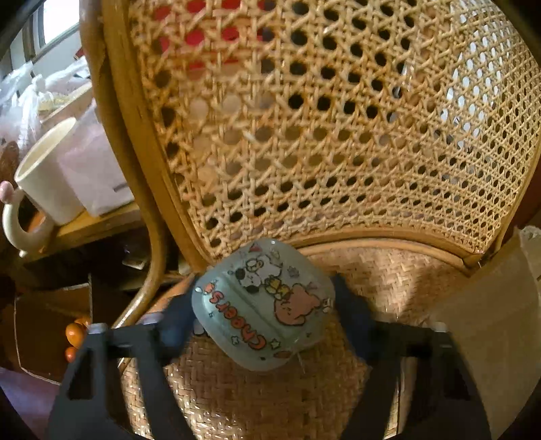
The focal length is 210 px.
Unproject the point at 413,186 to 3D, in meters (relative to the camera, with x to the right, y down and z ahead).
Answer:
(0.102, -0.024, 0.118)

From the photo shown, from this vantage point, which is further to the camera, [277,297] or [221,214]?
[221,214]

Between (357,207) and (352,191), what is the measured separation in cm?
1.9

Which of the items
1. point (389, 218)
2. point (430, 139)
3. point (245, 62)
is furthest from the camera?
point (389, 218)

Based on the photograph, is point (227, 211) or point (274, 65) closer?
point (274, 65)

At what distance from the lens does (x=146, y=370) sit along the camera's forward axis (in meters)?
0.05

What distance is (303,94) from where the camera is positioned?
7.3 centimetres

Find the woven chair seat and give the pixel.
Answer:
(257, 403)

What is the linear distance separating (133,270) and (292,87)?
363mm

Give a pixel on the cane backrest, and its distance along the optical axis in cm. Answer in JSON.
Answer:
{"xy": [321, 128], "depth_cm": 8.6}

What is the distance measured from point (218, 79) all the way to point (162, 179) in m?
0.05

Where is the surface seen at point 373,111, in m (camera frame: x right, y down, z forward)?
(0.052, -0.054, 0.082)

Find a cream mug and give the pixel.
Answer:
(46,189)

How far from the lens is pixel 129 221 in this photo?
16.6 centimetres

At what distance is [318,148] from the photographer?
3.64 inches

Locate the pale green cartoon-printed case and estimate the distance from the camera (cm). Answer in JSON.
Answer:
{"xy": [262, 306], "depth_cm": 7.8}

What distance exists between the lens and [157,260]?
0.388ft

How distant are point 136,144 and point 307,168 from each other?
80mm

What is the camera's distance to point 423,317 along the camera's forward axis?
115mm

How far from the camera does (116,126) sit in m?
0.06

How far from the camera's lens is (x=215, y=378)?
3.79 inches
